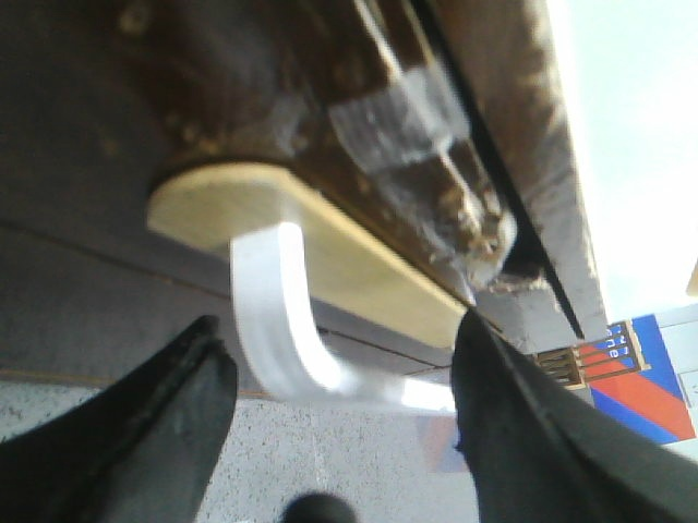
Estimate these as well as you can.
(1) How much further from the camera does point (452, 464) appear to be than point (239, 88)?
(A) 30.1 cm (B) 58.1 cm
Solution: (B)
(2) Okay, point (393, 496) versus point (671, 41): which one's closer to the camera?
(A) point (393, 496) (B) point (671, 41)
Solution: (B)
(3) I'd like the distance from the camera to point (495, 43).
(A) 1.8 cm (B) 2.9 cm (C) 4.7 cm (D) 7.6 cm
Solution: (D)
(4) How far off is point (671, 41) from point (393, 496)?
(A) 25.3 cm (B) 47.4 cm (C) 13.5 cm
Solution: (B)
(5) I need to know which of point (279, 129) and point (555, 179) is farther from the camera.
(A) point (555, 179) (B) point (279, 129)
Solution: (A)
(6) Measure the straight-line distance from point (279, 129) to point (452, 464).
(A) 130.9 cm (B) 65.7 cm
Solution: (B)
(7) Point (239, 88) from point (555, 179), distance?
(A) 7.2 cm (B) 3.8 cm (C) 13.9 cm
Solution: (A)
